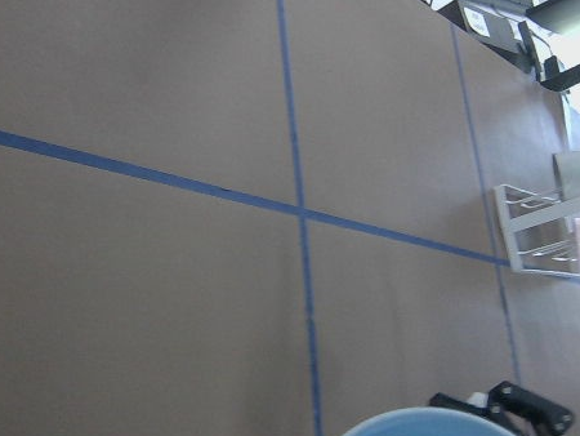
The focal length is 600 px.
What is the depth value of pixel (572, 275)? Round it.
The depth is 104 centimeters.

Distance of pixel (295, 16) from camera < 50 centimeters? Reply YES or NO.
NO

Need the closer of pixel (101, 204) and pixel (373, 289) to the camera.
Pixel (101, 204) is the nearer one.

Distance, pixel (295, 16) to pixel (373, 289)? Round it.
31 centimeters or so.

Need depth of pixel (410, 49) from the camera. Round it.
The depth is 86 centimeters.

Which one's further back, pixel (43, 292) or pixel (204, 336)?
Pixel (204, 336) is more distant.

